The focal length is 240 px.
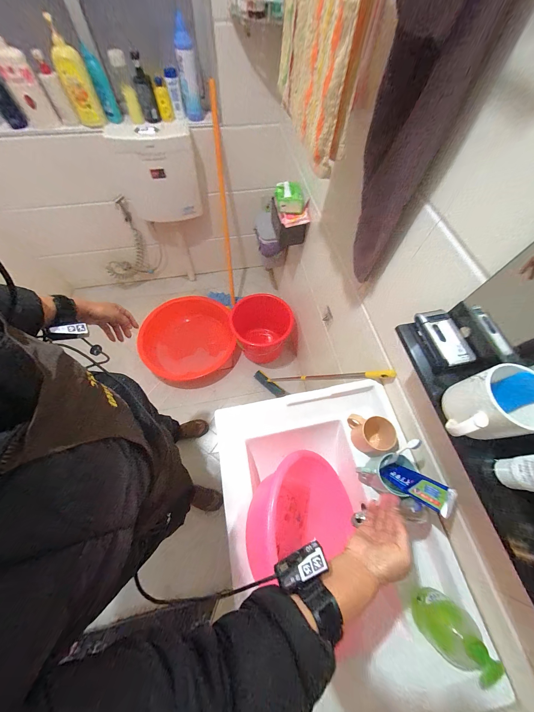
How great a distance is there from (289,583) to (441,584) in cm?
43.6

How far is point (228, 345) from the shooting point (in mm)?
1599

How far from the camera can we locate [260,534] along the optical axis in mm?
519

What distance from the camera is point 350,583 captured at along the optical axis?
33.0 centimetres

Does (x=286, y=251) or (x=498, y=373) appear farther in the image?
(x=286, y=251)

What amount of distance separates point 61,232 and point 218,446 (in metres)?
1.510

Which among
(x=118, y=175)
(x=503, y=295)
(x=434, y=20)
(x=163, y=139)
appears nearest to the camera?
(x=434, y=20)

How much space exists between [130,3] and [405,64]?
1071mm

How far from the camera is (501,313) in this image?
2.828 feet

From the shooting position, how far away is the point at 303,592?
0.313 metres

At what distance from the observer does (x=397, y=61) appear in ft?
1.224

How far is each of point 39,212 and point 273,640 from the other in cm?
191.1

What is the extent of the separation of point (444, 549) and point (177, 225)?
5.730 ft

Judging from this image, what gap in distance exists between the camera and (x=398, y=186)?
17.80 inches

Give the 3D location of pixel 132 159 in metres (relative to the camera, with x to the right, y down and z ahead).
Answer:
(-0.606, -0.887, 1.080)

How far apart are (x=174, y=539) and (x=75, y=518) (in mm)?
1164

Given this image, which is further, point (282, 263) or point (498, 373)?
point (282, 263)

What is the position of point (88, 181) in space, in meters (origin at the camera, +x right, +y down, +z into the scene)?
(-0.879, -0.859, 1.182)

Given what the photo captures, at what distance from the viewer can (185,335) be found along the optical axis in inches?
63.43

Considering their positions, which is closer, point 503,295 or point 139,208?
point 503,295

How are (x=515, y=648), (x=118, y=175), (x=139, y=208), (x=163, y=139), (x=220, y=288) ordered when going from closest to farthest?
(x=515, y=648)
(x=163, y=139)
(x=118, y=175)
(x=139, y=208)
(x=220, y=288)

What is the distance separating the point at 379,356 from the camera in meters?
1.384

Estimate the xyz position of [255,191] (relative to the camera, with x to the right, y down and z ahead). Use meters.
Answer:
(-0.066, -0.942, 1.375)
